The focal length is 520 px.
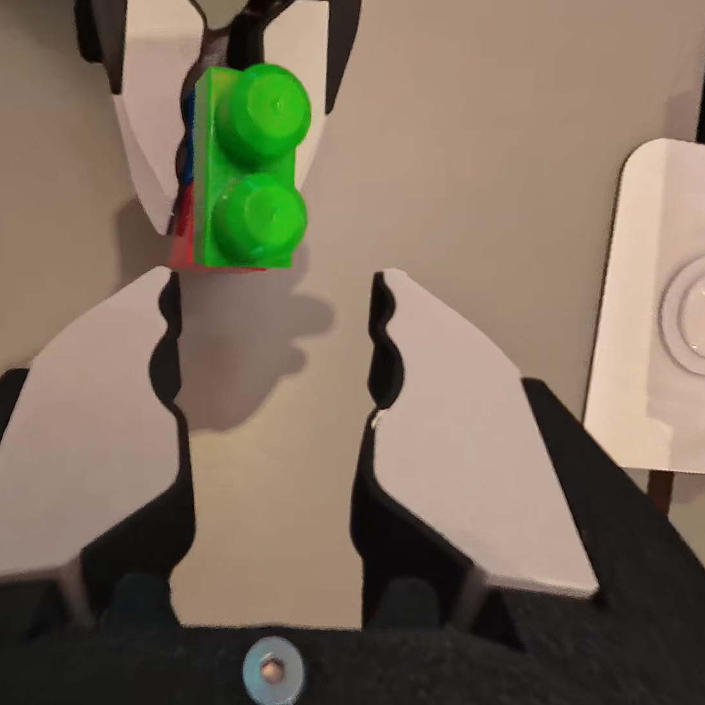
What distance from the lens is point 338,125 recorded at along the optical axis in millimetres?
320

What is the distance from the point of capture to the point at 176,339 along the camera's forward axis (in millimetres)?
95

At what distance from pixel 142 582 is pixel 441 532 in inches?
1.44

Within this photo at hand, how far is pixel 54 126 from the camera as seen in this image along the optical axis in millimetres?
275

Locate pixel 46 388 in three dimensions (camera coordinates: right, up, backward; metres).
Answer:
(-0.052, -0.006, -0.081)

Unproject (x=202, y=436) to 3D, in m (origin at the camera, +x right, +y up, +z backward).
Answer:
(-0.099, -0.051, -0.327)

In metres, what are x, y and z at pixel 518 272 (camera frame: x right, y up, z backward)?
(0.106, 0.057, -0.368)

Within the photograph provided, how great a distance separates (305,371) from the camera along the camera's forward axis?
1.112ft

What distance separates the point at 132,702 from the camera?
47 mm

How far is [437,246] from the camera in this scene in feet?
1.149

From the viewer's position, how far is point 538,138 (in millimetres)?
357

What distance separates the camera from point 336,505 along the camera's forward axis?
0.359 m

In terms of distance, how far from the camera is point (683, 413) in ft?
1.359
